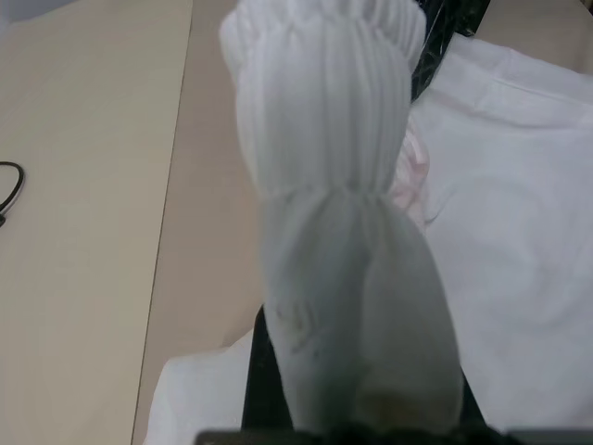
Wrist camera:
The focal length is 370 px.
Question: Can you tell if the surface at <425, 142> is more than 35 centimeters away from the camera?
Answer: no

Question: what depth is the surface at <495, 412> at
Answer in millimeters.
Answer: 188 millimeters

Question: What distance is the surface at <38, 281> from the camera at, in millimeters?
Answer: 349 millimeters

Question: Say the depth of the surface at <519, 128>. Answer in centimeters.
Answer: 25.2 centimeters

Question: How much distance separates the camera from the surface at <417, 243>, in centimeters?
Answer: 8.5 centimeters

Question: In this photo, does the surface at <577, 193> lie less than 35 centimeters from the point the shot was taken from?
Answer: yes

